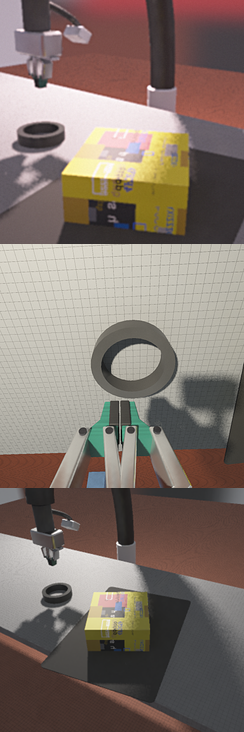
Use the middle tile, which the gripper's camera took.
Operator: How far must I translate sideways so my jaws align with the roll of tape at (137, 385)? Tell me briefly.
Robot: Should be 25 millimeters to the right.
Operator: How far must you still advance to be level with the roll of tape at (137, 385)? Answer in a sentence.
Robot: That'd be 95 millimeters.
